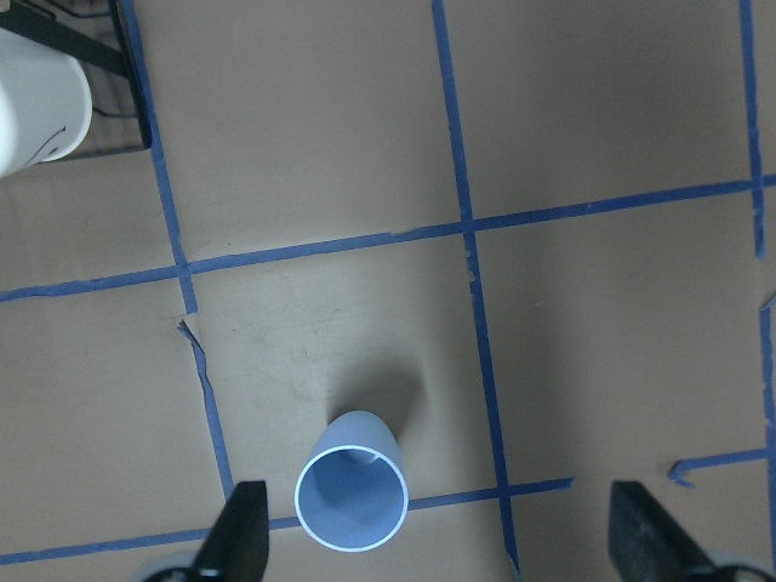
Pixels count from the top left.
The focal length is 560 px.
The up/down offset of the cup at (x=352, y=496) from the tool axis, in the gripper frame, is 137 mm down.
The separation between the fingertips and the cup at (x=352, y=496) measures 310 mm.
